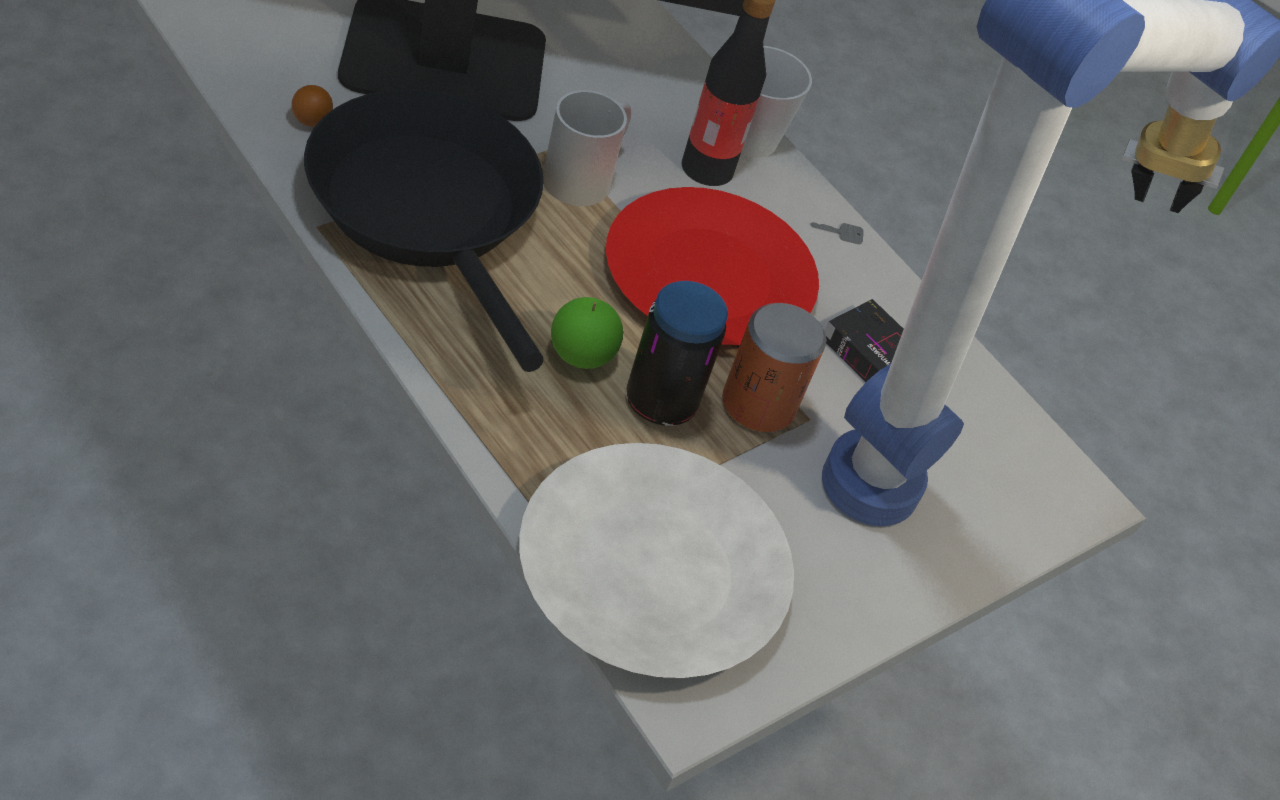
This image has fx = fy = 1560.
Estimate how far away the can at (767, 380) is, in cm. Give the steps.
True size ≈ 12.5 cm
Edge pixels: (749, 428), (797, 307)
Size in pixels = √((797 − 749)² + (428 − 307)²) = 130 px
Depth = focal length × true size ÷ size in pixels = 1560 × 12.5 ÷ 130 = 150.0 cm
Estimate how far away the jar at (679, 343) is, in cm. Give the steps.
True size ≈ 14.2 cm
Edge pixels: (653, 422), (700, 283)
Size in pixels = √((700 − 653)² + (422 − 283)²) = 147 px
Depth = focal length × true size ÷ size in pixels = 1560 × 14.2 ÷ 147 = 150.7 cm
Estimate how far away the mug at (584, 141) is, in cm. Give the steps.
True size ≈ 11.9 cm
Edge pixels: (566, 202), (599, 92)
Size in pixels = √((599 − 566)² + (202 − 92)²) = 115 px
Depth = focal length × true size ÷ size in pixels = 1560 × 11.9 ÷ 115 = 161.4 cm
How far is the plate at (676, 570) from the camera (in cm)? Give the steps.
True size ≈ 24.2 cm
Edge pixels: (531, 497), (781, 623)
Size in pixels = √((781 − 531)² + (623 − 497)²) = 280 px
Depth = focal length × true size ÷ size in pixels = 1560 × 24.2 ÷ 280 = 134.8 cm
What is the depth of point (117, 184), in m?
2.586
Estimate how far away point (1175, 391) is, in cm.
278.2
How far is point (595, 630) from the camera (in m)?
1.299
